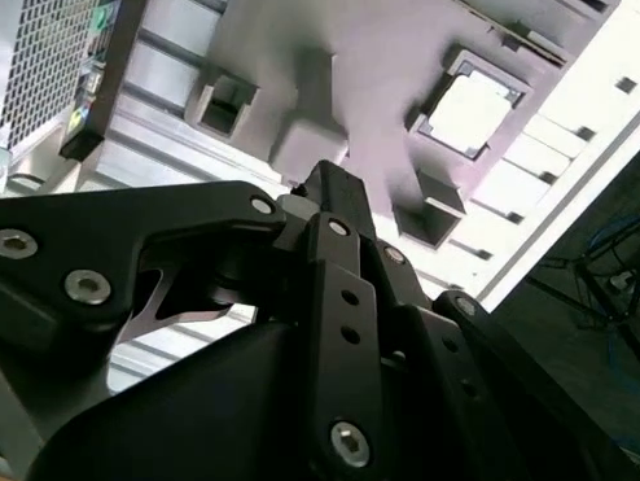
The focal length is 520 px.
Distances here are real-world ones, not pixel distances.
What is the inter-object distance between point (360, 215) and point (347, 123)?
23.1cm

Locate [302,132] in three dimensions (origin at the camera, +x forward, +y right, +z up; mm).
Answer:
(219, -8, 46)

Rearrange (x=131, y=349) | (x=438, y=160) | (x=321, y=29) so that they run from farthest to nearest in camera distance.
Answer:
1. (x=131, y=349)
2. (x=438, y=160)
3. (x=321, y=29)

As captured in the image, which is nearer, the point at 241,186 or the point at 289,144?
the point at 241,186

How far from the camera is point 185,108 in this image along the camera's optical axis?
1.186 feet

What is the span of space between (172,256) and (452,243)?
356 millimetres

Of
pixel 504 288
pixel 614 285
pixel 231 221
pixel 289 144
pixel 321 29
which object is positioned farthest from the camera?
pixel 614 285

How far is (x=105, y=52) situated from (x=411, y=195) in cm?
23.7

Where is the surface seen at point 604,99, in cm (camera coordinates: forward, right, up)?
(35.9, 19.7, 9.8)

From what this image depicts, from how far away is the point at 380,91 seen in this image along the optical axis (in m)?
0.349

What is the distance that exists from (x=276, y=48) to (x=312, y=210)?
0.759ft

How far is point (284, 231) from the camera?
0.399ft

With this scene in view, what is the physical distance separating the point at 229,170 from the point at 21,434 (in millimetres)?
334

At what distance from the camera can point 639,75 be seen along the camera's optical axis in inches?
13.79

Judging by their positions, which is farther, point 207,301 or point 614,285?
point 614,285

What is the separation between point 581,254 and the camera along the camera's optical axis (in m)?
1.433

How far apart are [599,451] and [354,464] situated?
5.4 cm

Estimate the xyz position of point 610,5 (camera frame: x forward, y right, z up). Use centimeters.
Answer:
(29.9, 16.9, 13.7)

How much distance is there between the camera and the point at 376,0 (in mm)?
317

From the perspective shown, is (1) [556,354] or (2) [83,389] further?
(1) [556,354]

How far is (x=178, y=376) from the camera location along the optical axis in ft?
0.233

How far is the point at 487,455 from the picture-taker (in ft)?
0.244

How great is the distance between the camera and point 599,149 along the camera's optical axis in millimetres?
379
